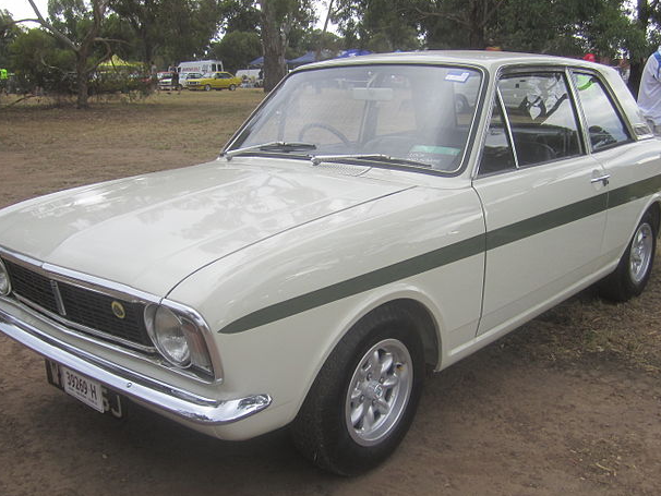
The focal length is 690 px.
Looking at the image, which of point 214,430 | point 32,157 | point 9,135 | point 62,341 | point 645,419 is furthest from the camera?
point 9,135

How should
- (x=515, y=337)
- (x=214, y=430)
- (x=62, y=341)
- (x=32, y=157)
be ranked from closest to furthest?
(x=214, y=430) < (x=62, y=341) < (x=515, y=337) < (x=32, y=157)

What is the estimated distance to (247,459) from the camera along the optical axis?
3042mm

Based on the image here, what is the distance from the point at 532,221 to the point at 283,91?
1.70 metres

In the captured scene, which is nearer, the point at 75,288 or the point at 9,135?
the point at 75,288

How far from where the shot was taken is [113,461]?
301cm

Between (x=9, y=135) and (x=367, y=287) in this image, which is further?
(x=9, y=135)

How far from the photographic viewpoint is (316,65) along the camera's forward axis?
4.12 m

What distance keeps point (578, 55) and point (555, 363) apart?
1750 centimetres

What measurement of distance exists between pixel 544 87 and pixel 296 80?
1.45 meters

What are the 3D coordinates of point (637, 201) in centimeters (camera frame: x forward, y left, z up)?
(443, -198, 30)

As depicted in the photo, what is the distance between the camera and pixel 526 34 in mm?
19428

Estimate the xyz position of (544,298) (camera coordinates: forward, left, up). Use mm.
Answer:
(3690, -1153, -270)

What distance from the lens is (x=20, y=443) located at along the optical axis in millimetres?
3174

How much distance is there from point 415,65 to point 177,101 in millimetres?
33862

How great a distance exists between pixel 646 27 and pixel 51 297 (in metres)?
25.5

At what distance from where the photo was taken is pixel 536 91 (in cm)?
383

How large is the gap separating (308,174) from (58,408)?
5.68 feet

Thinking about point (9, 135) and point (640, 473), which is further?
point (9, 135)

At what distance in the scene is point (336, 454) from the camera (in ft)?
8.88

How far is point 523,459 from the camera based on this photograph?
299 cm

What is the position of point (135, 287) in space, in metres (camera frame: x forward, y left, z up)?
(2.34, 0.66, -0.13)

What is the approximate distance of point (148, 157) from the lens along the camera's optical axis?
12853 mm
